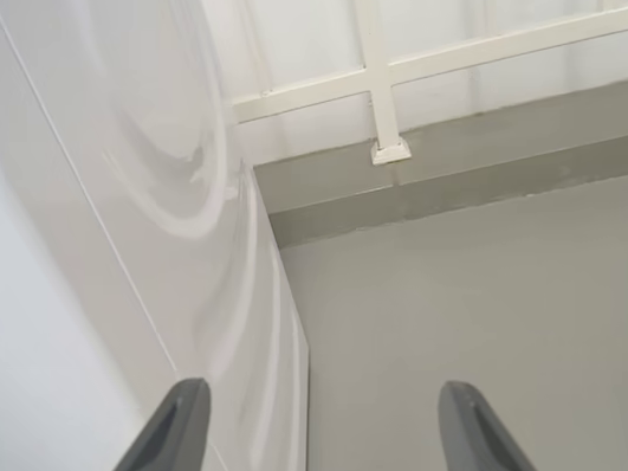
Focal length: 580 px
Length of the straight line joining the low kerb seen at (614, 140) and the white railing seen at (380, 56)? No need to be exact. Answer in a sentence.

The distance is about 38 cm.

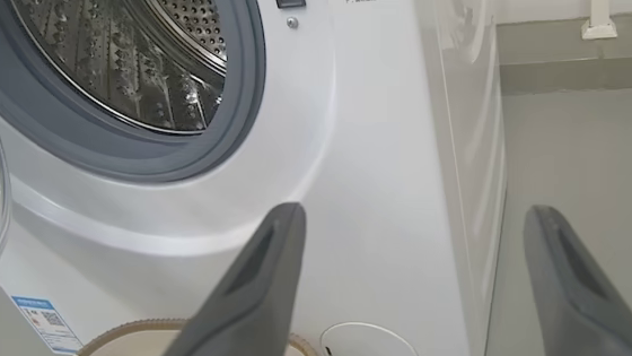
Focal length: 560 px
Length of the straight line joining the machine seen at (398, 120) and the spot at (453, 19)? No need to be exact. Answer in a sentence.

The distance is about 10 cm.

